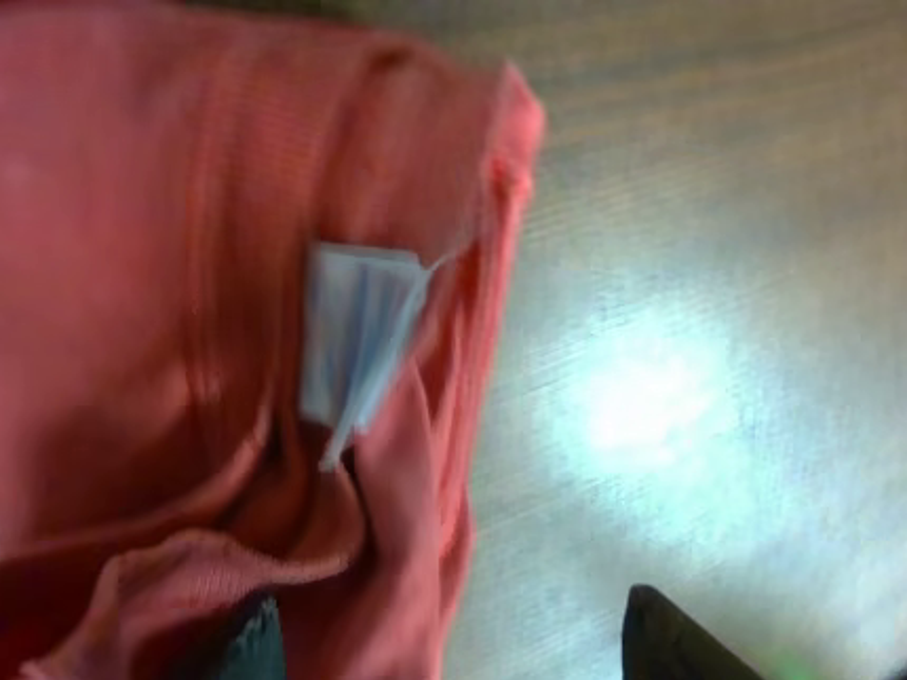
Input: To get to the white tag at pixel (x=363, y=281), does the T-shirt at pixel (x=72, y=172) need to travel up or down in the frame?
Output: down
Input: Looking at the gripper camera image, is the white tag at pixel (x=363, y=281) narrower than 50 millimetres? Answer yes or no.
Output: yes
Input: The white tag at pixel (x=363, y=281) stays where it is. Does the T-shirt at pixel (x=72, y=172) need to be moved left or right to reach it?
Output: right
